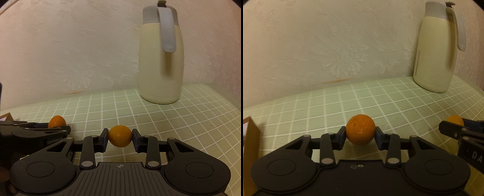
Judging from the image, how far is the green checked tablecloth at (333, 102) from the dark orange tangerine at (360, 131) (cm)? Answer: Around 14.2 centimetres.
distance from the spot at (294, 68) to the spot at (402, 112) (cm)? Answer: Around 29.9 centimetres.
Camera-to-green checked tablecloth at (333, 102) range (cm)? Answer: Around 25.1 centimetres.
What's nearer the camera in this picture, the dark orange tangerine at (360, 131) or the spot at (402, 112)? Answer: The dark orange tangerine at (360, 131).
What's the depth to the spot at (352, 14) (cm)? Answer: Around 22.5 centimetres.
